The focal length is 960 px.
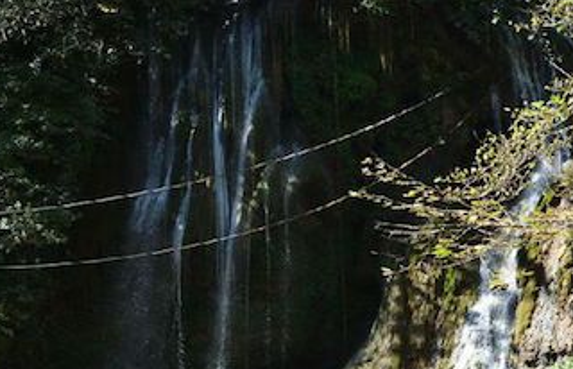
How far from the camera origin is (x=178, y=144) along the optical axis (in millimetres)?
15901

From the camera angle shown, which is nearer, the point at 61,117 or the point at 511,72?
the point at 61,117

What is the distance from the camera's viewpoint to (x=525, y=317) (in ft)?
44.2

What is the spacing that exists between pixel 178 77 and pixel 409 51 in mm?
4221

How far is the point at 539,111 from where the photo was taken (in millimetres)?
5977

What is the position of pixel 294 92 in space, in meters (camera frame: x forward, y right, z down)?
(16.59, 0.14, -1.59)

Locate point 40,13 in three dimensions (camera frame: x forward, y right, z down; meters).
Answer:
(14.22, -3.59, -2.50)

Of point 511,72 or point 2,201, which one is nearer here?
point 2,201

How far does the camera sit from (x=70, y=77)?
1493 centimetres

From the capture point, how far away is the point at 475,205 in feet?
18.4

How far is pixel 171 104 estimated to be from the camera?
53.3ft

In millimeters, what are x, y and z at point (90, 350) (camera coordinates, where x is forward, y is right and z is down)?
(14894, -3018, 2555)

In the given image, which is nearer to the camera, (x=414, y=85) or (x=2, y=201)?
(x=2, y=201)

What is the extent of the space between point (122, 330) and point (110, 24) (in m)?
4.89

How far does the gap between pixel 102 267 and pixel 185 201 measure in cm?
165

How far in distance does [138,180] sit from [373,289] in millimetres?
4290

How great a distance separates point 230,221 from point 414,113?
3.96 m

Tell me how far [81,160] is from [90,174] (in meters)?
0.64

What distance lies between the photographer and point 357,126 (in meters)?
16.7

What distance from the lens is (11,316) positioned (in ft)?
44.7

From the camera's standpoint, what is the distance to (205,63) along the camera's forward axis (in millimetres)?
16605
